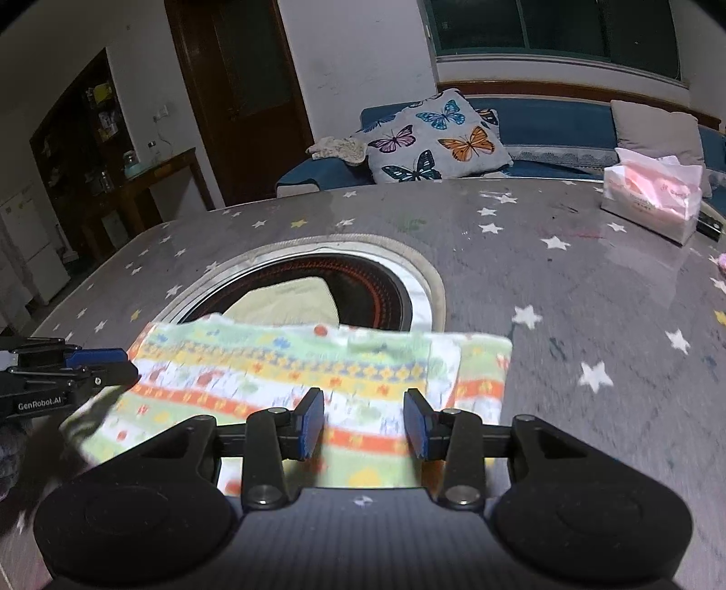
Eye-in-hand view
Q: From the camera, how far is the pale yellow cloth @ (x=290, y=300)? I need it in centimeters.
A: about 28.3 centimeters
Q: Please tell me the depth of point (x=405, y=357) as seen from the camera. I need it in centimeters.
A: about 19.7 centimeters
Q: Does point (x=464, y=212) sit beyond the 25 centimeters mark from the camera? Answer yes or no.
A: yes
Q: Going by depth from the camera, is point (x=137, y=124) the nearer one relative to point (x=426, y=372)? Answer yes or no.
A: no
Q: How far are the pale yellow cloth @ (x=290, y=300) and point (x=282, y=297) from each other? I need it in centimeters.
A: about 1.1 centimeters
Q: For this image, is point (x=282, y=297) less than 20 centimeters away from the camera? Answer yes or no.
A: no
